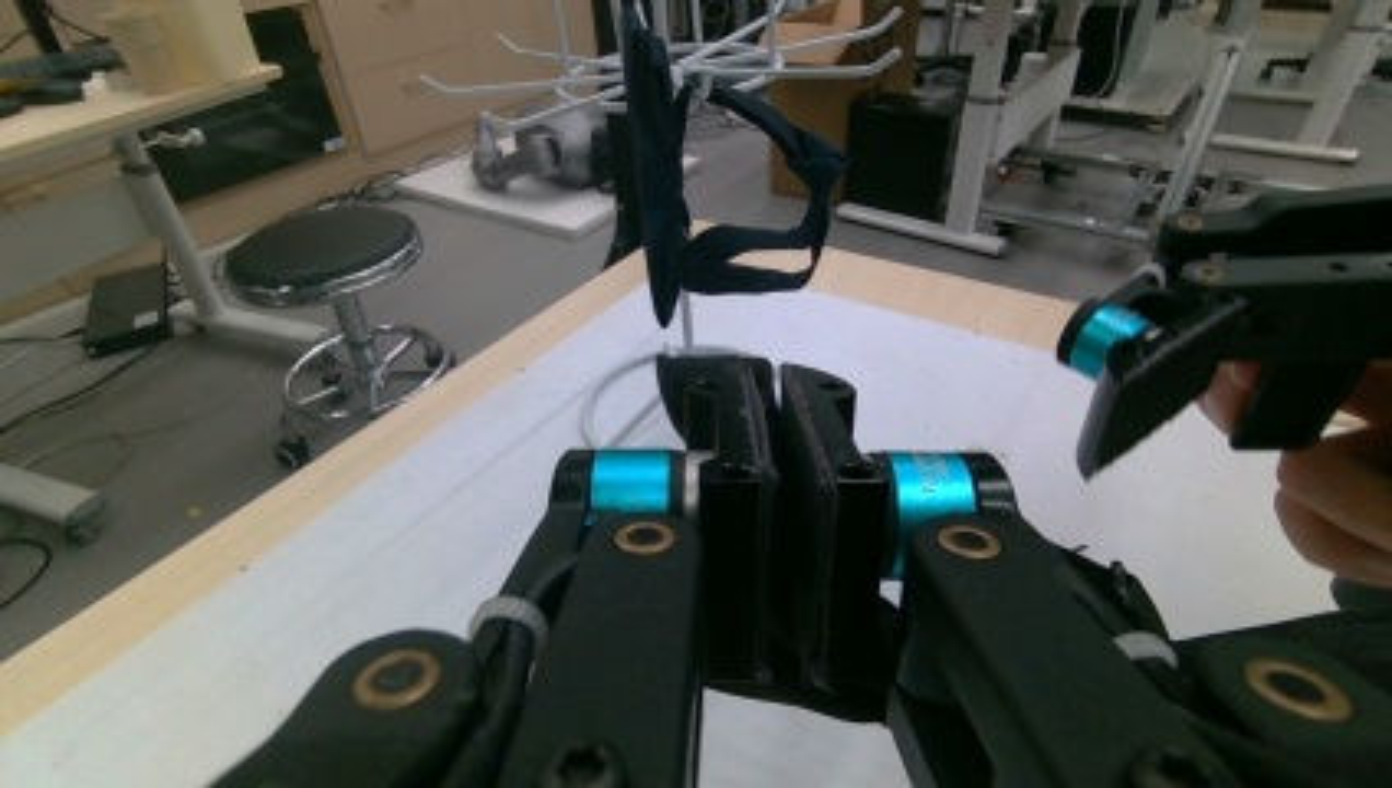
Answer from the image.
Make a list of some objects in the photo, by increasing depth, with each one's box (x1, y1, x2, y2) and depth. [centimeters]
- dark blue fabric strap: [620, 3, 847, 325]; 28.7 cm
- wooden desk: [0, 250, 1330, 785]; 38.6 cm
- white metal desk frame: [0, 66, 325, 529]; 107.2 cm
- wooden desk: [0, 66, 279, 171]; 108.0 cm
- black round stool: [227, 204, 453, 466]; 119.3 cm
- beige plastic container: [98, 10, 181, 95]; 120.3 cm
- white metal desk frame: [837, 0, 1083, 256]; 186.2 cm
- black electronic box: [82, 263, 171, 358]; 187.4 cm
- black electronic box: [844, 95, 962, 223]; 200.6 cm
- cardboard box: [768, 0, 923, 197]; 206.5 cm
- white metal desk frame: [1211, 0, 1392, 164]; 236.2 cm
- beige drawer cabinet: [318, 0, 594, 154]; 253.4 cm

